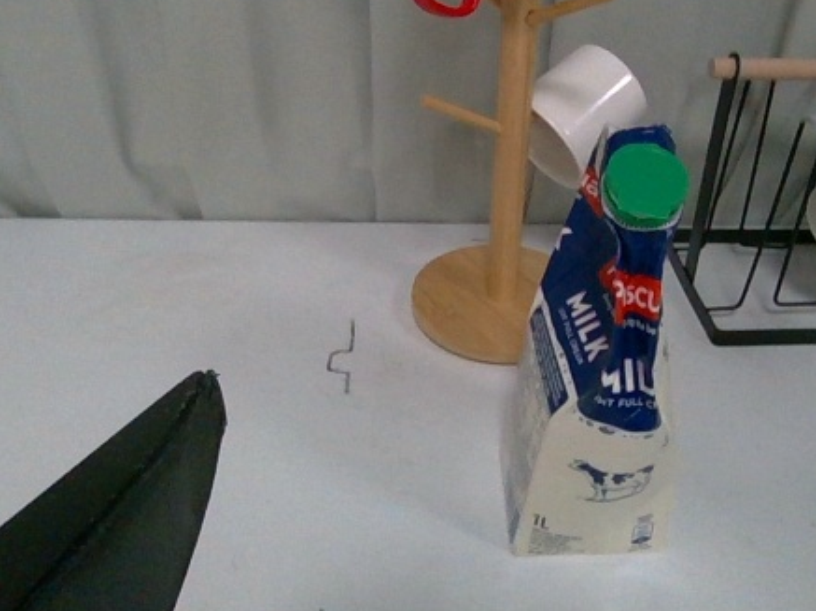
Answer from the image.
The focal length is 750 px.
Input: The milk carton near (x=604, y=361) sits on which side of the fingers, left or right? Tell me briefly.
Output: Right, no doubt.
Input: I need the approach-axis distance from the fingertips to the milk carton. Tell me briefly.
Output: Something like 15.5 cm.
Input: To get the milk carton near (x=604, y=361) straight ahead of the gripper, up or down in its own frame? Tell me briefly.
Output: Move the gripper down.
